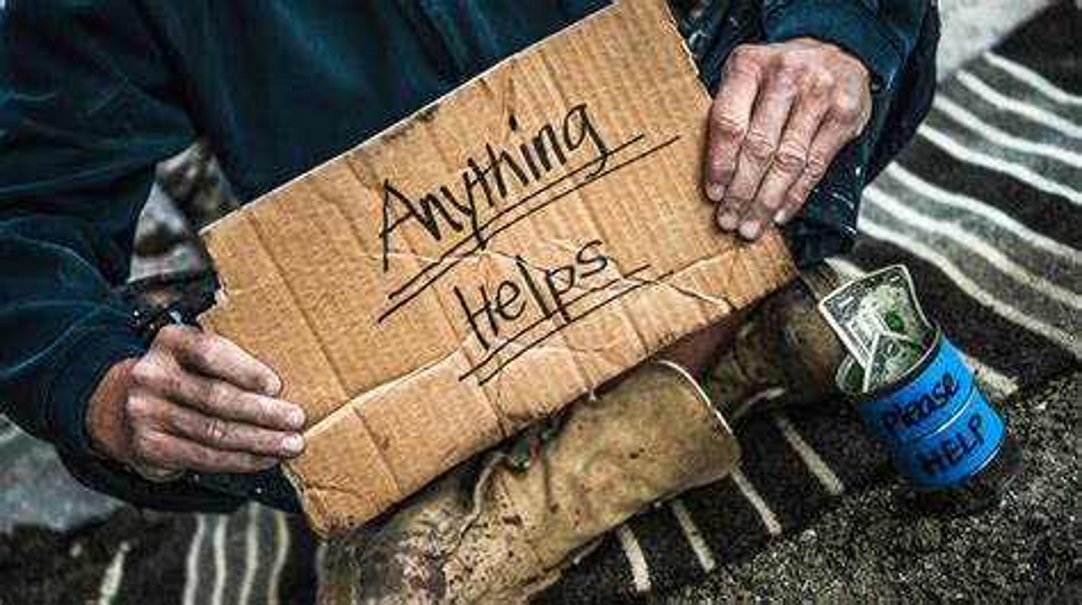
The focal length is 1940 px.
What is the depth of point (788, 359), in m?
1.376
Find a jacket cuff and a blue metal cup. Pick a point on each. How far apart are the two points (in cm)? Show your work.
Jacket cuff: pixel (81, 386), depth ≈ 127.0 cm
Blue metal cup: pixel (930, 418), depth ≈ 121.5 cm
Offset across the image ≈ 54.5 cm
Depth offset = 127.0 - 121.5 = 5.5 cm
Total distance = √(offset across the image² + depth offset²) = √(54.5² + 5.5²) = 54.8 cm
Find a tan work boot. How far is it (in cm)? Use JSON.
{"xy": [542, 496], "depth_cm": 133.1}
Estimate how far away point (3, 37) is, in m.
1.313
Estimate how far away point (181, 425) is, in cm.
121.2
